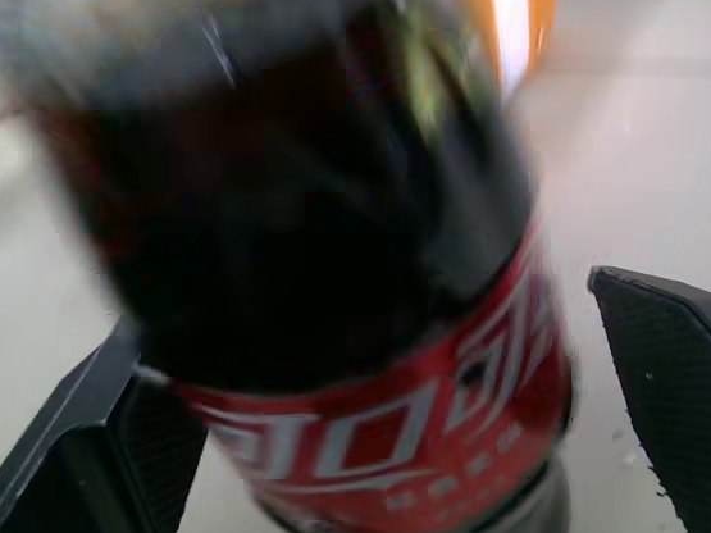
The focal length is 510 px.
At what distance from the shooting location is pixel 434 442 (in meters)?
0.06

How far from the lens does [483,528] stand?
7.5 cm

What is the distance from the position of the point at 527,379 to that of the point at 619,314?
2.4 cm

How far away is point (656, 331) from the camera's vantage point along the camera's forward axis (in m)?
0.07

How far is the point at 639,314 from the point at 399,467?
0.04 m

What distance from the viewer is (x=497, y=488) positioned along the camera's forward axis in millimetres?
71

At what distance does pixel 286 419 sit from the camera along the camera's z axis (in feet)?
0.20

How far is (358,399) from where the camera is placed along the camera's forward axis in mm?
59

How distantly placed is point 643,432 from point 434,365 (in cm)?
4.0

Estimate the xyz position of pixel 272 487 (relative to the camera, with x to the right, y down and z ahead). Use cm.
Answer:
(-1.1, 3.0, 6.9)

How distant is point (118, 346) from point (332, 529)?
0.04 meters

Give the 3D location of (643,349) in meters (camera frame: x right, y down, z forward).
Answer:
(0.044, 0.013, 0.078)

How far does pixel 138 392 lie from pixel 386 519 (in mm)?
36

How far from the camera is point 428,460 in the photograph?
63 mm

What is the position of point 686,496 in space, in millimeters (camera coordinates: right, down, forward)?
(44, 31, 69)

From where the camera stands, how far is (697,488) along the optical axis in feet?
0.22

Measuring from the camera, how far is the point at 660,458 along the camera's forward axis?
0.07 metres

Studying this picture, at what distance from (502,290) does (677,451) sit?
0.112 feet
